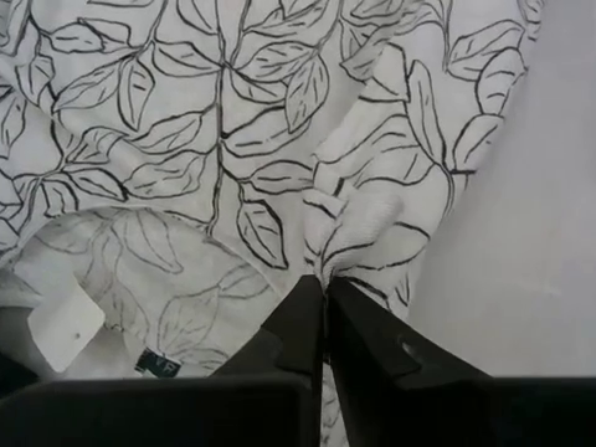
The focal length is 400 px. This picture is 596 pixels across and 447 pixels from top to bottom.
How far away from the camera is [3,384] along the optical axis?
19.8 cm

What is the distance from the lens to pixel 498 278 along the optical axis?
221mm

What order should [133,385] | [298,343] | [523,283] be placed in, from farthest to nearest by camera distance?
[523,283]
[298,343]
[133,385]

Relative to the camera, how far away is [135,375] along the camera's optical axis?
0.211 m

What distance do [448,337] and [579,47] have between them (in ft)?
0.624

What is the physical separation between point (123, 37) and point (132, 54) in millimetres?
13

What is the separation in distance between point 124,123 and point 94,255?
0.261 ft

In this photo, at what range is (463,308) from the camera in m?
0.218

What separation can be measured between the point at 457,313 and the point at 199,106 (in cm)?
18.8

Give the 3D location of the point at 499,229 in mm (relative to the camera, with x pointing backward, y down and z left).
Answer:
(-226, 3, -112)

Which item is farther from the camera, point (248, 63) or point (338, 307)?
point (248, 63)

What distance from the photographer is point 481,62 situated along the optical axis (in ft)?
0.546

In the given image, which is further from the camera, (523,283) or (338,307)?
(523,283)

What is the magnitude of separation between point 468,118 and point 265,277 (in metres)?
0.125

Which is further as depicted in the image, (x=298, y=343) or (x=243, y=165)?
(x=243, y=165)

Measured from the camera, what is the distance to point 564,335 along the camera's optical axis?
215mm

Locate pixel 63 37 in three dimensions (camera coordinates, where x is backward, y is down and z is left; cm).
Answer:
(-24.8, -11.7, 14.8)

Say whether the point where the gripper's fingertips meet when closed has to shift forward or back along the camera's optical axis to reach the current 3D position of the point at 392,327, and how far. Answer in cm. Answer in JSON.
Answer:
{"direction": "back", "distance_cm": 3.5}

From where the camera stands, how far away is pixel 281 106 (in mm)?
238

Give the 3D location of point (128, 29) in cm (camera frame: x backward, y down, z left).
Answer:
(-24.9, -12.2, 10.7)

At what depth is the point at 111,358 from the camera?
215 millimetres

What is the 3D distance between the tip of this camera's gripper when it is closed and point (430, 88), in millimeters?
100

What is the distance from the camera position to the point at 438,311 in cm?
21.8

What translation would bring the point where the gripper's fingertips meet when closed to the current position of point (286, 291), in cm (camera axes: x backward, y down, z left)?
(-10.5, 1.6, 1.3)

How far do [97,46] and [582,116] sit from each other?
0.295 metres

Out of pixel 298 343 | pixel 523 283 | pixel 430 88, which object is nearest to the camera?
pixel 298 343

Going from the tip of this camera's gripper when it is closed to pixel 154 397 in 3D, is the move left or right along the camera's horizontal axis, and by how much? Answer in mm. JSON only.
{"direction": "left", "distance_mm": 19}
